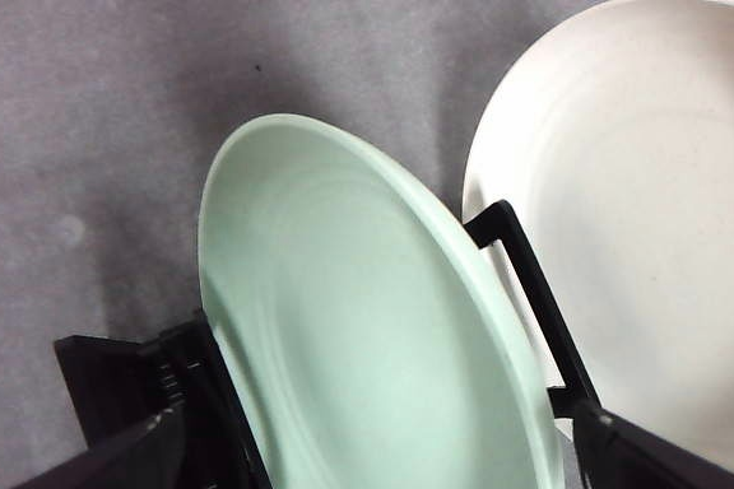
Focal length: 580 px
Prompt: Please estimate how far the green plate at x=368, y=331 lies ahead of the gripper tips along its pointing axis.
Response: I'd say 9.4 cm.

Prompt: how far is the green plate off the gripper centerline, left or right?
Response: Should be 0.6 cm to the left.

